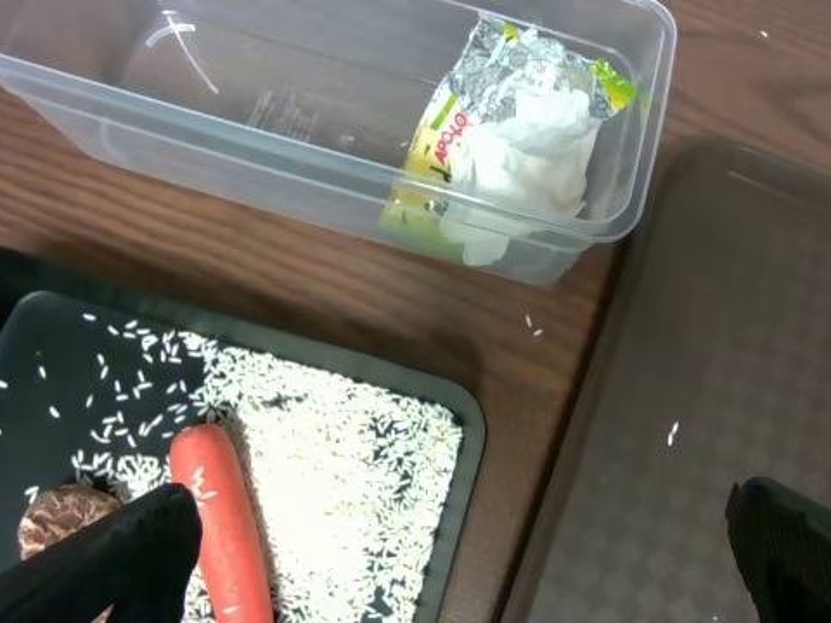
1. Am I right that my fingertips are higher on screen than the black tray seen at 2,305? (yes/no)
No.
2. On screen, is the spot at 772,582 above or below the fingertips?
Below.
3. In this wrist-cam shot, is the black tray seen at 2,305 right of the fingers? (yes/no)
No.
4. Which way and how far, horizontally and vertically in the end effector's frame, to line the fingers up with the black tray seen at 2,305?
Left 24.1 centimeters and down 5.2 centimeters.
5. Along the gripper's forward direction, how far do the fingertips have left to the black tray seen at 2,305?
~19.0 centimeters.
